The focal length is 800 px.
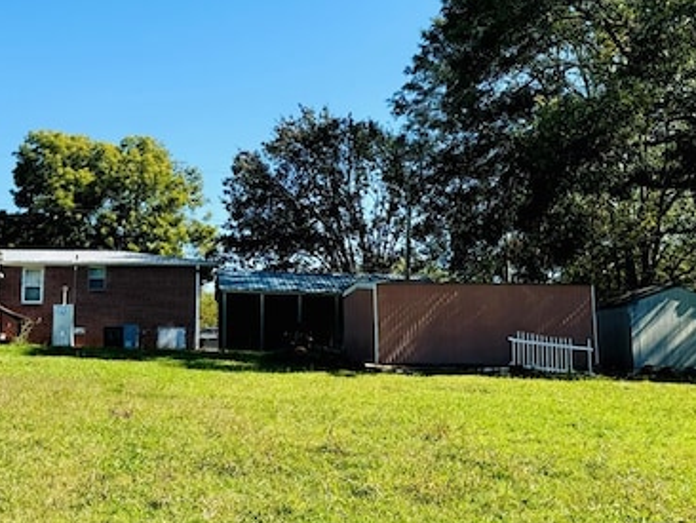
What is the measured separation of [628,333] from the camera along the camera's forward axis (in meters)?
20.3

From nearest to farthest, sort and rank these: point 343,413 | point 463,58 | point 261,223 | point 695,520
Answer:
point 695,520 < point 343,413 < point 463,58 < point 261,223

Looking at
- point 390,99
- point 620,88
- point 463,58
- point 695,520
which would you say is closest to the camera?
point 695,520

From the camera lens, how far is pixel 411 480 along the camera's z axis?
621 centimetres

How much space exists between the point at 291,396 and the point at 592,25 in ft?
52.0

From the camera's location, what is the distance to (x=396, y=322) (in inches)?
737

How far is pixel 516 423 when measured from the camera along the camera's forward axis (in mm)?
9405

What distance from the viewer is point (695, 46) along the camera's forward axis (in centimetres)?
1950

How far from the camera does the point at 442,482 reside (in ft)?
20.2

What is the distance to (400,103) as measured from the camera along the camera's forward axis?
106 ft

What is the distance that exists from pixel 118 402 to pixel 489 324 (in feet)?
35.7

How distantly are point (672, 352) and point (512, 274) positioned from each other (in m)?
7.60

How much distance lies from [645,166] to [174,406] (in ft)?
49.9

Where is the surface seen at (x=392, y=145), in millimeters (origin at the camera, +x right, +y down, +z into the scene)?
(2089, -5511, 37882)

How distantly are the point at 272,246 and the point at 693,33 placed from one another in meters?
23.6

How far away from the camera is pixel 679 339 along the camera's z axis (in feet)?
67.1

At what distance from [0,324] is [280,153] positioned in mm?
18127

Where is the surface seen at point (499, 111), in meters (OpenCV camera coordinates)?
(4.52, -4.54, 24.22)

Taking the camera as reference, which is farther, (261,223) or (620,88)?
(261,223)

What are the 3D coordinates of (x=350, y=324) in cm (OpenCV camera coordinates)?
(6, 173, 2262)

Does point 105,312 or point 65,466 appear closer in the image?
point 65,466

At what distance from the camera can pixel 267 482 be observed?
5.98 metres
